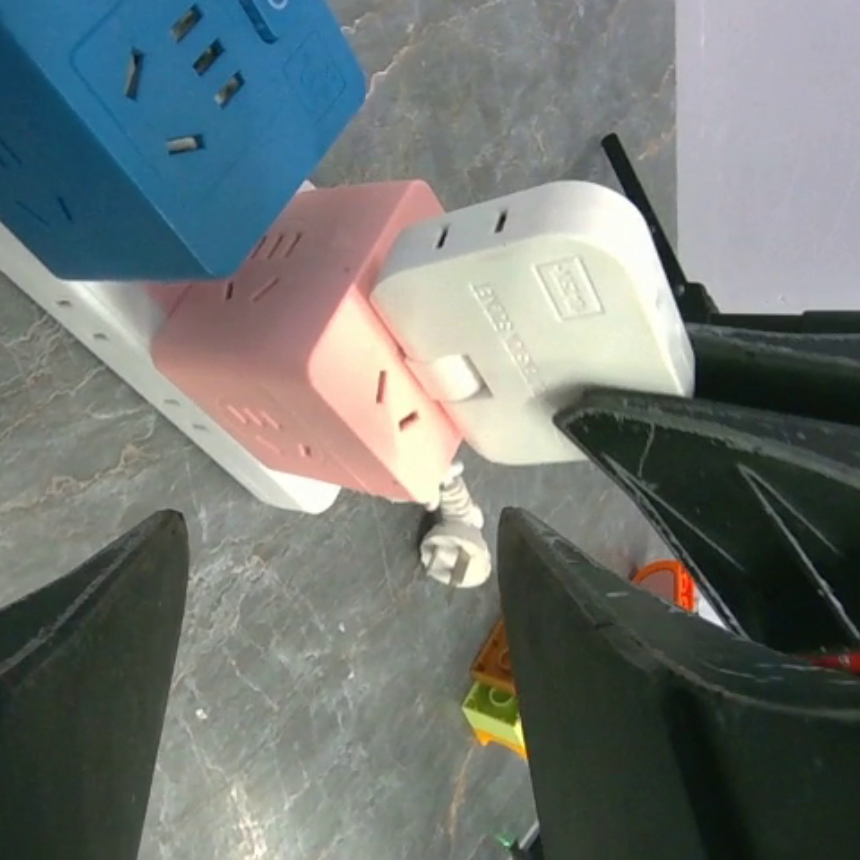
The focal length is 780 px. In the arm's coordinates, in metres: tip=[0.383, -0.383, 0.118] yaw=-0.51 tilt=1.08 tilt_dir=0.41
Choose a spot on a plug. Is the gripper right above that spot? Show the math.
Plug: pixel (529, 312)
Going straight down, the gripper lands at: (64, 474)
Gap right in the picture ≈ 0.031 m
Gap up in the picture ≈ 0.041 m
Picture right, in the arm's axes = (cos(yaw), sin(yaw)) = (cos(-0.51), sin(-0.51)) = (0.873, -0.488)
Picture up, in the arm's axes = (-sin(yaw), cos(yaw)) = (0.488, 0.873)
Move = gap right × picture right + gap up × picture up = 0.031 × (0.873, -0.488) + 0.041 × (0.488, 0.873) = (0.047, 0.021) m
Goal = tip + move = (0.383, -0.383) + (0.047, 0.021) = (0.430, -0.362) m
Distance to move = √(0.047² + 0.021²) = 0.051 m
Lined up (within 0.02 m)? 0.051 ≥ 0.02, so no
